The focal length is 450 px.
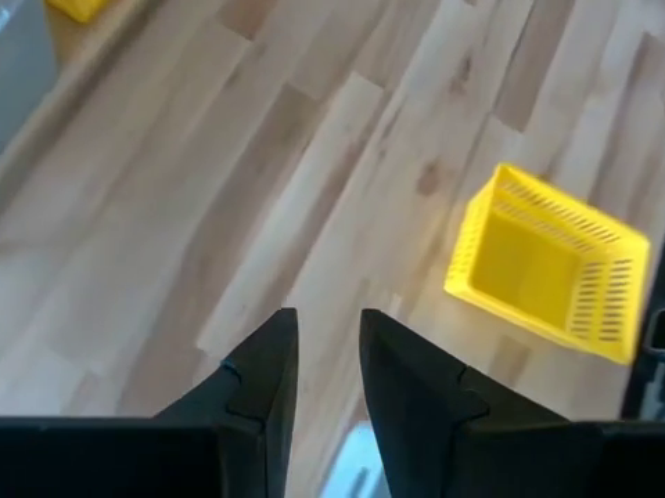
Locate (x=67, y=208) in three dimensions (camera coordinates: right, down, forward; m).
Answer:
(-0.192, -0.030, 0.308)

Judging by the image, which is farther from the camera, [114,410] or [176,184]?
[176,184]

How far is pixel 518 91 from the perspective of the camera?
0.465 meters

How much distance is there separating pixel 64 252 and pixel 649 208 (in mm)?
544

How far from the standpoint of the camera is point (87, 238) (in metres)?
0.309

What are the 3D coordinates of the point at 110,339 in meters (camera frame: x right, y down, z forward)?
(-0.155, 0.063, 0.300)

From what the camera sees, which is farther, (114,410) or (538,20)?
(538,20)

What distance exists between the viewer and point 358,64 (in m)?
0.412

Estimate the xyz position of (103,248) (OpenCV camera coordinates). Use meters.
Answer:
(-0.166, -0.001, 0.311)

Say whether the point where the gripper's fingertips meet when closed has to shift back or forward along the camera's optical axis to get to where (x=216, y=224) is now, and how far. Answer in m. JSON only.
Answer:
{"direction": "forward", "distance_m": 0.231}

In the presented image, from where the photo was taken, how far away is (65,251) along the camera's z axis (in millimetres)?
302

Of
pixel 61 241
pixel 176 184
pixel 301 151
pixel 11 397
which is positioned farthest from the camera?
pixel 301 151

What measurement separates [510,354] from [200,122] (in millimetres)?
326

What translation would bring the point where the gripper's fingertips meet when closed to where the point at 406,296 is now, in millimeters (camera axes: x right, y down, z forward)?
(59, 20, 269)

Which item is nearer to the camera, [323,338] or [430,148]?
[323,338]

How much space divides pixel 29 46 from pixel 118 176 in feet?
0.349

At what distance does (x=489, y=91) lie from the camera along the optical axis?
0.453m

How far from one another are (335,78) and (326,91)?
18 mm

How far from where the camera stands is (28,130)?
274 millimetres

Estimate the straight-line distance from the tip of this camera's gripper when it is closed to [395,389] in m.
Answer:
0.032

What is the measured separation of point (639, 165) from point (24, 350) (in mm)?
586

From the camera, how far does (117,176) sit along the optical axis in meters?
0.324

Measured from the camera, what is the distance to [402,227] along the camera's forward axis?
15.38 inches

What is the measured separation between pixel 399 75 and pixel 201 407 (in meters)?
0.416

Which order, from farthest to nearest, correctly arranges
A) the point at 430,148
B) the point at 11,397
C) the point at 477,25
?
the point at 477,25 > the point at 430,148 > the point at 11,397

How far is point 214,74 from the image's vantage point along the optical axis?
366 millimetres

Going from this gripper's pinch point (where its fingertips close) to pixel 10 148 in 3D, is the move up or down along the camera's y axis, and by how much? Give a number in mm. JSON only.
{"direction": "up", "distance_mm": 84}
